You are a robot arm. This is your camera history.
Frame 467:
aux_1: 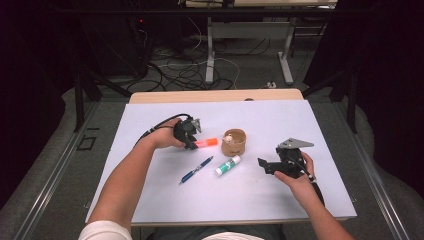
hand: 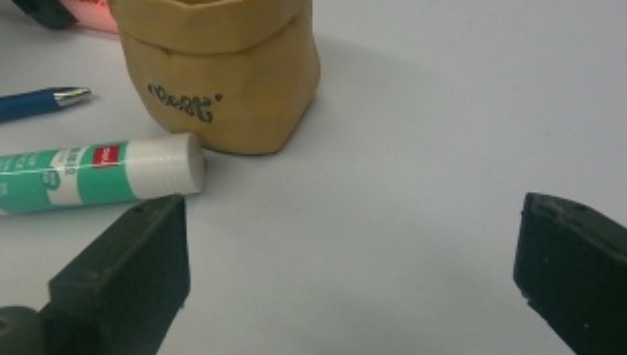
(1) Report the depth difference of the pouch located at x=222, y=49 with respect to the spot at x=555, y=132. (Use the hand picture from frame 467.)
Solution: Roughly -44 mm.
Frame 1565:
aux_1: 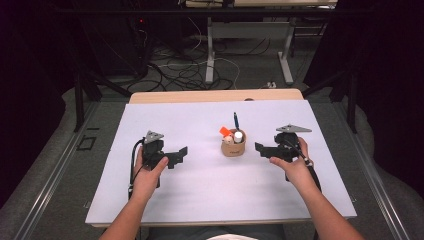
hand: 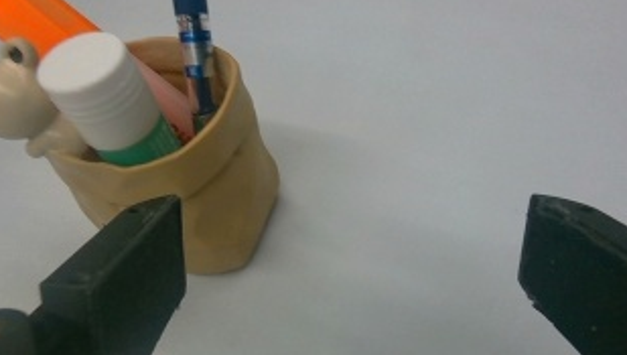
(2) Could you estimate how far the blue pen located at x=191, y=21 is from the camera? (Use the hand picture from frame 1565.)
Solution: Roughly 155 mm.
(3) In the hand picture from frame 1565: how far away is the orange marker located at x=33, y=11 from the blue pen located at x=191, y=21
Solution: Roughly 50 mm.
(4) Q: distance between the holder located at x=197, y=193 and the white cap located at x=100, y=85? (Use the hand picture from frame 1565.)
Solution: Roughly 46 mm.
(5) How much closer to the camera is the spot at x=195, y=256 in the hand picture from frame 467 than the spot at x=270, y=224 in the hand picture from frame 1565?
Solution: 33 mm.
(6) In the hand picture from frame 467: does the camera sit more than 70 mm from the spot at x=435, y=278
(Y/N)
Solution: Y.
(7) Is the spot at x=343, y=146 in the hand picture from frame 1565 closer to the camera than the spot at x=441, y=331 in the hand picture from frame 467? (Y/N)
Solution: N.
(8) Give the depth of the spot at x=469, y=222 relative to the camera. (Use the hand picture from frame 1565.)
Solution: Roughly 191 mm.
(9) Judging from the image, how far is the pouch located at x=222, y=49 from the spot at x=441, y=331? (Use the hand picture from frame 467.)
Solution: Roughly 121 mm.
